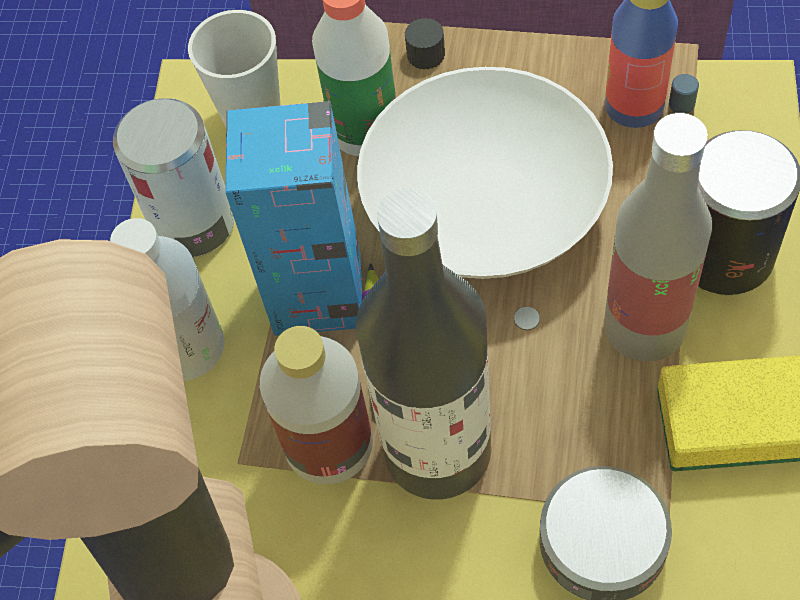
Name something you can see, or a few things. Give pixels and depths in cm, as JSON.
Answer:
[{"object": "box", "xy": [294, 214], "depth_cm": 82.2}, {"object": "bottle", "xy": [353, 68], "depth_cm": 94.3}]

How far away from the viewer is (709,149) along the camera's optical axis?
882mm

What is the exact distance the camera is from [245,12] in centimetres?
100.1

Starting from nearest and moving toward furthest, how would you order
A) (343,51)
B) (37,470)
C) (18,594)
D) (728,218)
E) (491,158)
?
(37,470) → (728,218) → (343,51) → (491,158) → (18,594)

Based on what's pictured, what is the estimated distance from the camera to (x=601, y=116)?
103.9 centimetres

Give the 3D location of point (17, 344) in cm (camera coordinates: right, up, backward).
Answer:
(-14.5, -1.7, -48.8)

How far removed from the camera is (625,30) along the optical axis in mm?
946

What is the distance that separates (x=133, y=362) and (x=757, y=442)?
0.500 meters

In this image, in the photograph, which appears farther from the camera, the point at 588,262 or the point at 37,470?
the point at 588,262

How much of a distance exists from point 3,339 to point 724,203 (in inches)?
20.71

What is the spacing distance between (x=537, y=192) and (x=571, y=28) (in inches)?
21.79

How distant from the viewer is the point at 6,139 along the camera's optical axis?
6.679 feet

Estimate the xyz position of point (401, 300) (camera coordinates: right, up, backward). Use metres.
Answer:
(0.001, 0.000, -0.695)

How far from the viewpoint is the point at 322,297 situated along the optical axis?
916 millimetres

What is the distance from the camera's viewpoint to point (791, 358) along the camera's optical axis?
0.881m

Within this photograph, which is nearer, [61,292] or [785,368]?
[61,292]

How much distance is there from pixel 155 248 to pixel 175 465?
1.187 feet

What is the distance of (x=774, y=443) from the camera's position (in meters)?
0.853
